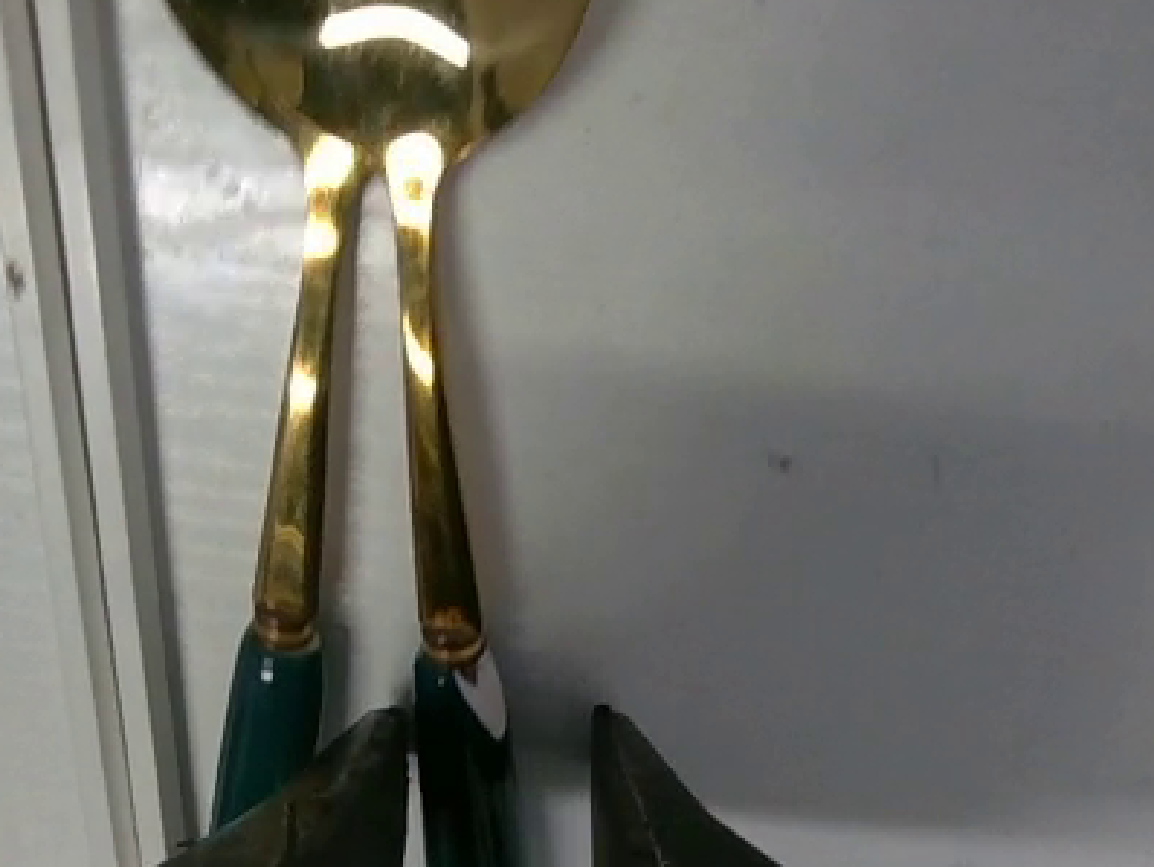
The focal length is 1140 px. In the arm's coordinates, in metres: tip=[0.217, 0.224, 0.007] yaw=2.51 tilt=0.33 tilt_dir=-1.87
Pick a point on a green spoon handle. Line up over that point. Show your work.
Green spoon handle: at (465, 758)
Where the gripper would land: (496, 741)
Offset right in the image ≈ -0.003 m
Offset up in the image ≈ 0.000 m
Image right, in the arm's axes = (cos(yaw), sin(yaw)) = (cos(2.51), sin(2.51)) = (-0.807, 0.590)
Image up, in the arm's axes = (-sin(yaw), cos(yaw)) = (-0.590, -0.807)
Move = offset right * image right + offset up * image up = -0.003 * (-0.807, 0.590) + 0.000 * (-0.590, -0.807) = (0.002, -0.002) m
New position = tip + move = (0.217, 0.224) + (0.002, -0.002) = (0.219, 0.222) m
Length of the move = sqrt(0.002^2 + (-0.002)^2) = 0.003 m
Lined up already (within 0.02 m)? 0.003 < 0.02, so yes
